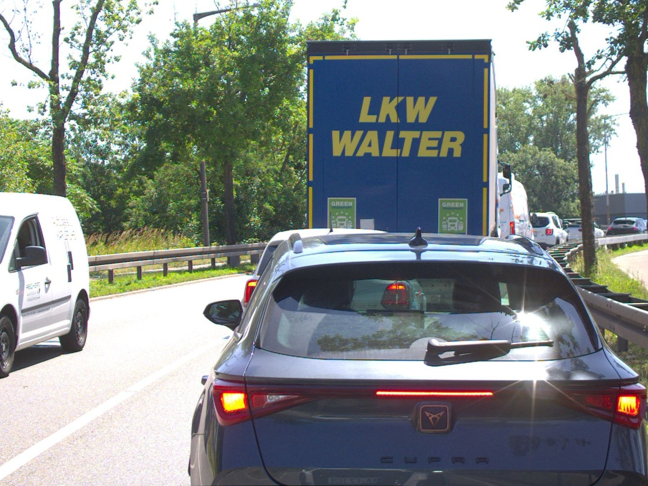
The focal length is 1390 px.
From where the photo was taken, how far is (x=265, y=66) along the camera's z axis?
130 ft

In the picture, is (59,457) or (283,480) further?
(59,457)

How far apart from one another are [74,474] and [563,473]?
4602mm

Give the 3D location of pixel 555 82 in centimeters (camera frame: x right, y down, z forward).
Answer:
(453, -313, 2727)

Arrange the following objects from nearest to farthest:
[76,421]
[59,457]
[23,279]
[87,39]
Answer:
[59,457] < [76,421] < [23,279] < [87,39]

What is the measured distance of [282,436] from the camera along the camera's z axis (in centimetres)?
460

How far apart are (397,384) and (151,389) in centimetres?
830

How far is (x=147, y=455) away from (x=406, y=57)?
1326 centimetres

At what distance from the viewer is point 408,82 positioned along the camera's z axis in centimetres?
1930

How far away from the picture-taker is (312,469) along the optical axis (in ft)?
14.6

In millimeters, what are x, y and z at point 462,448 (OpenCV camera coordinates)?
(447, 660, 4490)

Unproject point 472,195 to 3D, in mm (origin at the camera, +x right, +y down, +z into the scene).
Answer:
(2065, -666, 19402)

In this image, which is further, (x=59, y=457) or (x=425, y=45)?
(x=425, y=45)

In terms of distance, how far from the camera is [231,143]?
40.5 m

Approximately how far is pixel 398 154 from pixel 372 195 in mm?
673

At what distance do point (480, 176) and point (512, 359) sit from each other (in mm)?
14769

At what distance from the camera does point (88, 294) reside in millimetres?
15639

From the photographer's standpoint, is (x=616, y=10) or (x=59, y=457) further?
(x=616, y=10)

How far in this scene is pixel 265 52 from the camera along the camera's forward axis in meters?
40.5

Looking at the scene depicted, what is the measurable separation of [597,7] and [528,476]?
1241 cm

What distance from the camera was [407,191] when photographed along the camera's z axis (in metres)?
19.4

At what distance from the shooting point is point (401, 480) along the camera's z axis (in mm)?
4367

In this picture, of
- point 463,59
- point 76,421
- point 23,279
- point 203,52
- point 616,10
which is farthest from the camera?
point 203,52
